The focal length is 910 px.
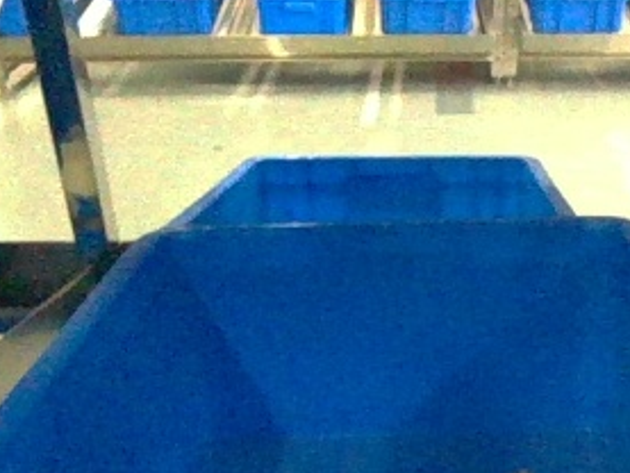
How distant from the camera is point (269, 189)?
3.439 ft

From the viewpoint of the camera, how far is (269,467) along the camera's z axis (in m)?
0.627

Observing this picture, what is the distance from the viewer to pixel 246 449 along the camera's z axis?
0.647 meters

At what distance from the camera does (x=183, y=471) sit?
602mm

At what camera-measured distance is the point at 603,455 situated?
0.597 meters
